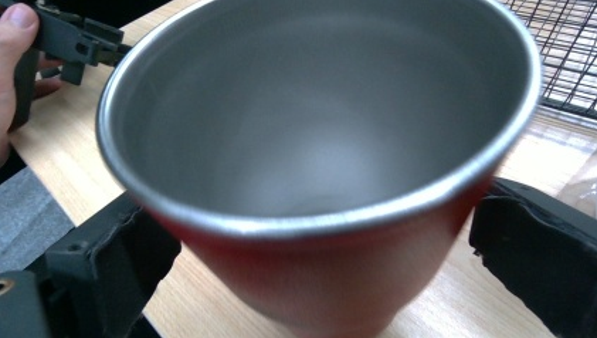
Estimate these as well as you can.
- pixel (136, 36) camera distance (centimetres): 40.2
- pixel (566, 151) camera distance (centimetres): 19.3
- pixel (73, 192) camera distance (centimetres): 23.6
